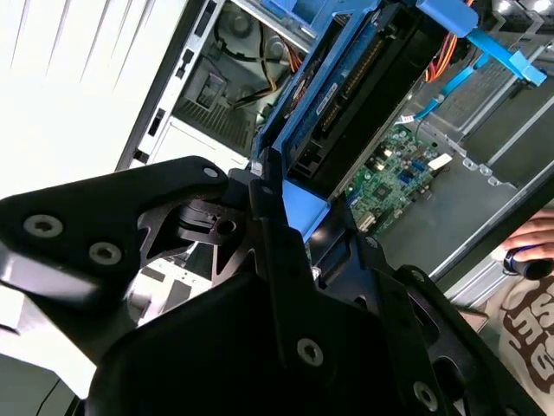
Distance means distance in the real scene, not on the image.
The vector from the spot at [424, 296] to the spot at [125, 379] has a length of 9.4 centimeters.
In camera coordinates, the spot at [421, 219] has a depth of 46.5 centimeters.
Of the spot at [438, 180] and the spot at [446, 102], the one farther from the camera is the spot at [438, 180].
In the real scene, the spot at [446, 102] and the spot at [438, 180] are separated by 13.6 centimeters, point to point.
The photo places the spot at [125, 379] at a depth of 5.4 centimeters.
